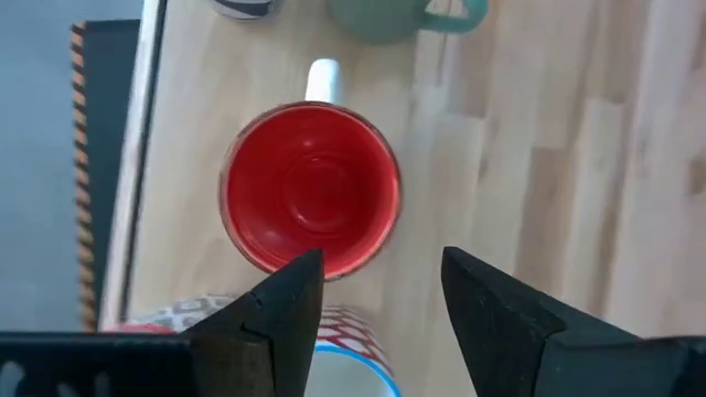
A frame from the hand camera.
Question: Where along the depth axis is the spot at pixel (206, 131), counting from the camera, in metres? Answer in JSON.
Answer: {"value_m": 0.277}

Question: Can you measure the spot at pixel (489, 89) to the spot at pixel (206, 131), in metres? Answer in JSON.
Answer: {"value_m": 0.243}

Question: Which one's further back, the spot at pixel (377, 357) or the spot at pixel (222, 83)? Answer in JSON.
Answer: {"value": "spot at pixel (222, 83)"}

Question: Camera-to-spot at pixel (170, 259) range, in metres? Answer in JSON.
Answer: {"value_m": 0.277}

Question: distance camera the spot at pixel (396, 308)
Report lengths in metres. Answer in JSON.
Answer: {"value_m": 0.321}

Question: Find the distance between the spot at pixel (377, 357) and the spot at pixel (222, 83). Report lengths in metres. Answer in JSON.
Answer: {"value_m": 0.228}

